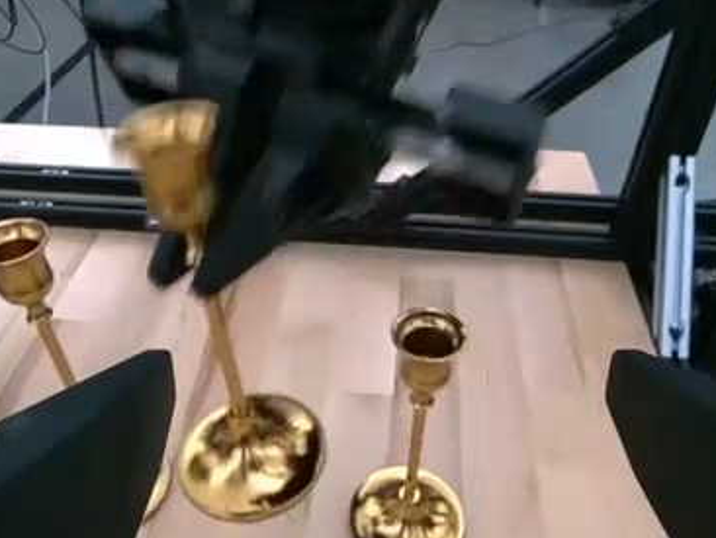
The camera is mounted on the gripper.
the candle stick holder seen at (405, 505) horizontal side vs hand - right
TCP to the candle stick holder seen at (405, 505) along tool axis - 20 centimeters
